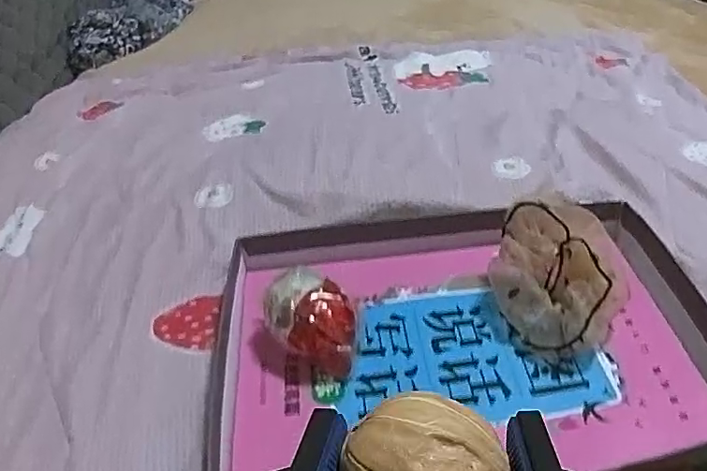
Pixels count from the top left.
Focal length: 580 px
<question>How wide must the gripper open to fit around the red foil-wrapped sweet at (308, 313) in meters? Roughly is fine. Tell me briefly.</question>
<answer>Approximately 0.06m.</answer>
